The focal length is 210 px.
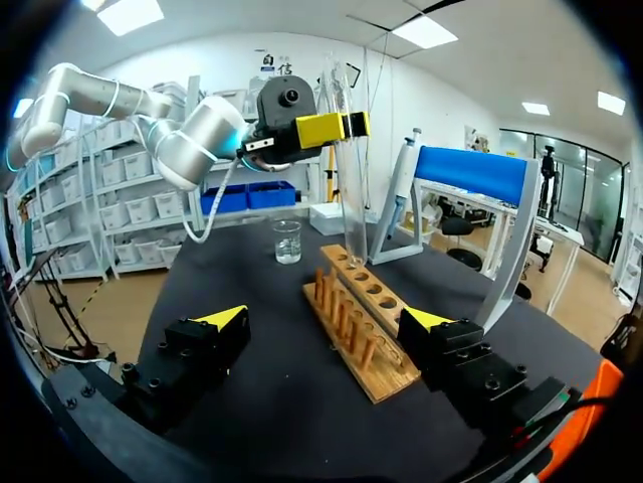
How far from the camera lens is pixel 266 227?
0.70 metres

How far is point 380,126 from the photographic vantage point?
8.341ft

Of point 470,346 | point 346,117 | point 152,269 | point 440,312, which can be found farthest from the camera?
point 152,269

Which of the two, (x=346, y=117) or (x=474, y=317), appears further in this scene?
(x=474, y=317)

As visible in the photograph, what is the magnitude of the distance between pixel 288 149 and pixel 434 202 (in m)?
3.35

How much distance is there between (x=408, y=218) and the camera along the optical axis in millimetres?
2269

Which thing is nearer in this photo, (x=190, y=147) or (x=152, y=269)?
(x=190, y=147)

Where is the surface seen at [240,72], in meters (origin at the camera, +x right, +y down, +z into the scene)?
(-0.940, -1.785, 1.688)

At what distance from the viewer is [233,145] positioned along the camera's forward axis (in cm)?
32.7

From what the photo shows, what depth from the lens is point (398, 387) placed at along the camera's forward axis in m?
0.18

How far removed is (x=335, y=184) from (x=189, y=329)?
2.42 metres

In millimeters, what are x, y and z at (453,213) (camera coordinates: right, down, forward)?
(1968, -327, 2834)

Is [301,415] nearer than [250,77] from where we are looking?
Yes

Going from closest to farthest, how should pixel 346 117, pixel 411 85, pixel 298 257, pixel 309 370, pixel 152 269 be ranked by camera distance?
pixel 346 117 < pixel 309 370 < pixel 298 257 < pixel 152 269 < pixel 411 85

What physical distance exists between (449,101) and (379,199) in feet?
8.14

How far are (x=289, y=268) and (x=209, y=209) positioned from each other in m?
1.51

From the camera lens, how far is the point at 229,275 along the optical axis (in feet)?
1.38

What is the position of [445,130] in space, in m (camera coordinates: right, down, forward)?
(2.126, -1.858, 2.996)

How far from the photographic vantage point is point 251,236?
24.41 inches

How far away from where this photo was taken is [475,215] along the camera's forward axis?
282.3 cm

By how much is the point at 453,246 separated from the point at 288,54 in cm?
308.7

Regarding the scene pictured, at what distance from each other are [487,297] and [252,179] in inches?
92.70

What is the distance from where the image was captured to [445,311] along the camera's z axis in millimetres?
310
